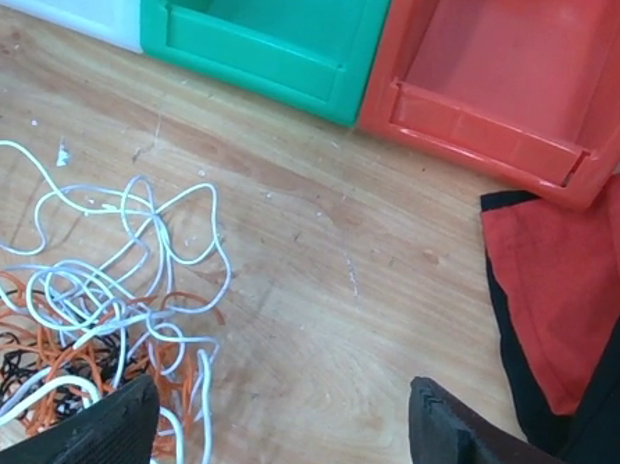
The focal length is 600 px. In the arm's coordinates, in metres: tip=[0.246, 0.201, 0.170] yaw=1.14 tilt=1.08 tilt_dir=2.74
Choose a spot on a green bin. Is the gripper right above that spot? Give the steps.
Green bin: at (242, 45)
Going straight down, the gripper lands at: (312, 416)
Offset right in the image ≈ -0.034 m
Offset up in the image ≈ 0.178 m
Image right, in the arm's axes = (cos(yaw), sin(yaw)) = (cos(1.14), sin(1.14)) = (0.418, 0.909)
Image up, in the arm's axes = (-sin(yaw), cos(yaw)) = (-0.909, 0.418)
Move = offset right × image right + offset up × image up = -0.034 × (0.418, 0.909) + 0.178 × (-0.909, 0.418) = (-0.176, 0.043) m
New position = tip + move = (0.246, 0.201) + (-0.176, 0.043) = (0.070, 0.244) m
Distance to move = √((-0.176)² + 0.043²) = 0.181 m
Lined up (within 0.02 m)? 0.181 ≥ 0.02, so no
